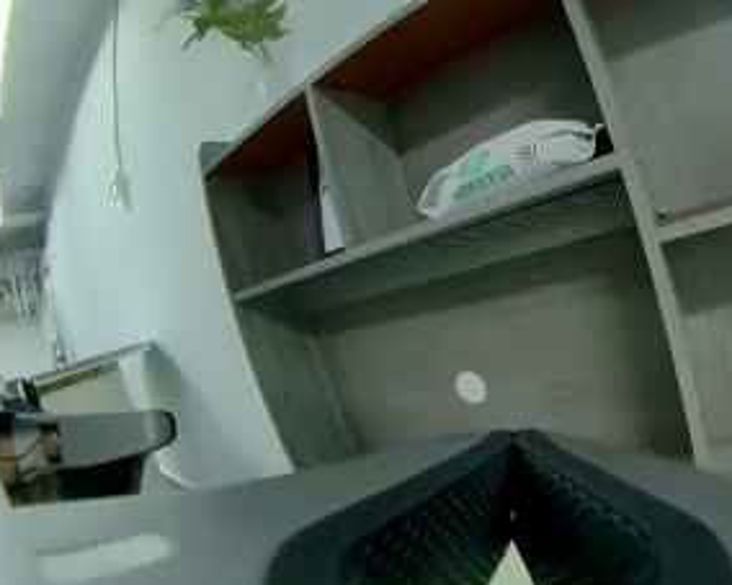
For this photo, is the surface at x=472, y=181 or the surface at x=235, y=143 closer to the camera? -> surface at x=472, y=181
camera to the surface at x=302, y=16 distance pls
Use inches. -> 25
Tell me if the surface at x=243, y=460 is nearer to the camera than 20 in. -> No.
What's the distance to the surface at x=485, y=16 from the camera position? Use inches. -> 14
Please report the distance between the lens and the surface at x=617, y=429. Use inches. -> 16
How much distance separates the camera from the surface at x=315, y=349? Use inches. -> 30
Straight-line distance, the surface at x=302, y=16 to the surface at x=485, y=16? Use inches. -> 17
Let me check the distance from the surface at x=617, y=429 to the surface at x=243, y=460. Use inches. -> 43
